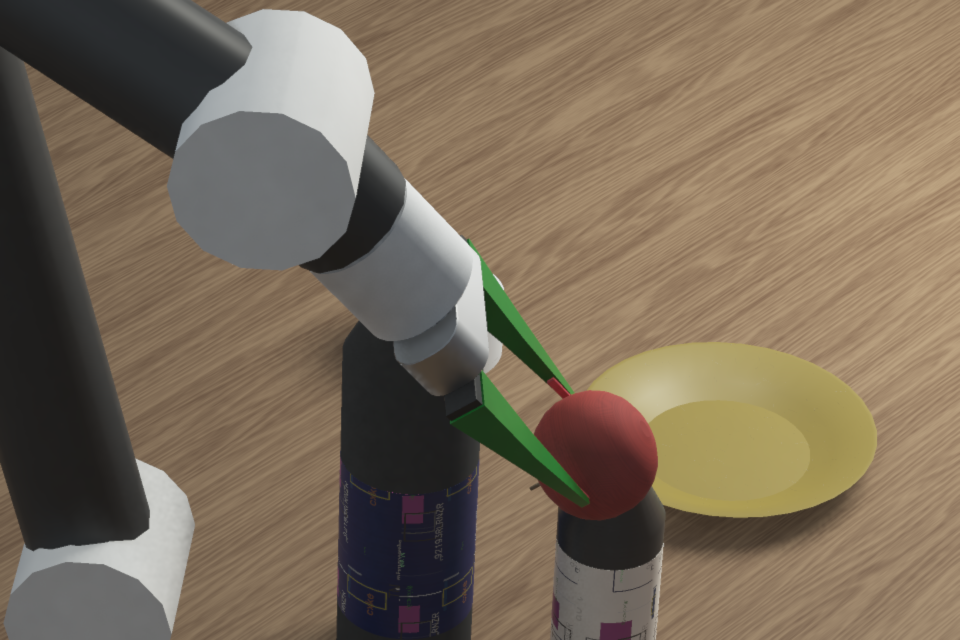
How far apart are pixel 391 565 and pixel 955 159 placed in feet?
2.644

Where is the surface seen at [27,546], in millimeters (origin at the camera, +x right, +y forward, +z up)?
(-266, 2309, -133)

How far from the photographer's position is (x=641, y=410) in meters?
2.776

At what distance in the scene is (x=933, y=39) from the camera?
324.6 cm

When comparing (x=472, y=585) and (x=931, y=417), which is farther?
(x=931, y=417)

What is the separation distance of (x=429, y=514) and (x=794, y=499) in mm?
344

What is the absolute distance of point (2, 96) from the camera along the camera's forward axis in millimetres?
2130

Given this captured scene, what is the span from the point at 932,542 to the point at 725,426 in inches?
7.20

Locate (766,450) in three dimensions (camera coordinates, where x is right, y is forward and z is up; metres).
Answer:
(0.201, 2.748, -0.091)

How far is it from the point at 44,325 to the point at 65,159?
85.3cm

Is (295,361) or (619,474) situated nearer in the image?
(619,474)

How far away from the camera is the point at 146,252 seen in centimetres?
293.5

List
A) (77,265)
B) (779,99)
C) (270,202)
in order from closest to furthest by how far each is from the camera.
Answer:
(270,202) → (77,265) → (779,99)

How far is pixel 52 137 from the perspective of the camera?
3.066 metres

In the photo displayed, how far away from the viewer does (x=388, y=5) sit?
3.259 metres

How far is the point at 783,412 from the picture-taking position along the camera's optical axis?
9.137 ft

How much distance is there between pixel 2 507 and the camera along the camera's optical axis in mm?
2667

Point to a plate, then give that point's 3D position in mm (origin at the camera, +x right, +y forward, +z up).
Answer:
(745, 427), at (188, 2770, -76)
